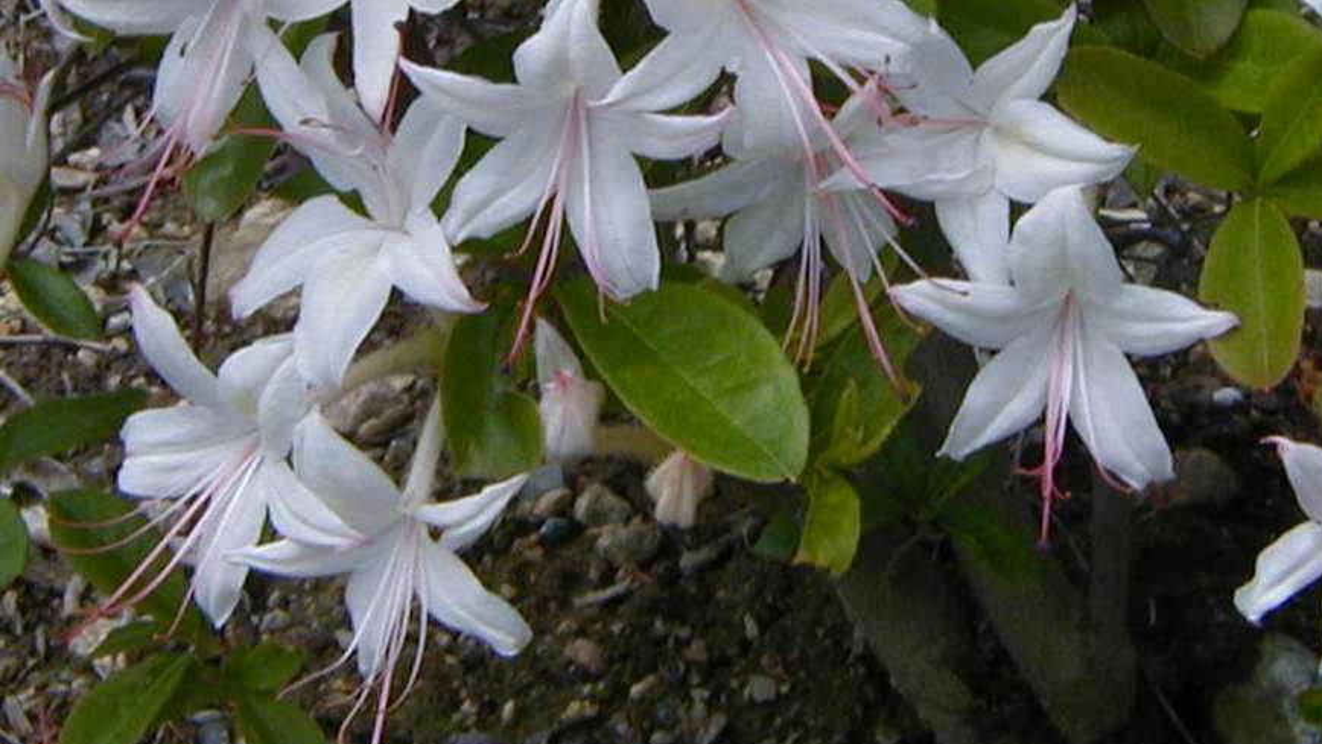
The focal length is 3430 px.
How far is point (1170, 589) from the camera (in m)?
0.870
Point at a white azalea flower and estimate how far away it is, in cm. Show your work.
Location: (387, 551)
Opposite edges: (298, 429), (498, 653)
Apparent size = sqrt((498 - 298)**2 + (653 - 429)**2) = 300 px
Actual size ~ 5.0 cm
Distance from the camera = focal length * actual size / apparent size = 3430 * 5.0 / 300 = 57.2 cm
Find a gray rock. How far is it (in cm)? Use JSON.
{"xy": [1275, 723], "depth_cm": 82.1}
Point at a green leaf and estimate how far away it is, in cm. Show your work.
Location: (697, 375)
Opposite edges: (566, 286), (805, 454)
Apparent size = sqrt((805 - 566)**2 + (454 - 286)**2) = 292 px
Actual size ~ 4.6 cm
Distance from the camera = focal length * actual size / apparent size = 3430 * 4.6 / 292 = 54.0 cm
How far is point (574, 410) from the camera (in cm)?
59.8
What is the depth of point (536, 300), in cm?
55.2
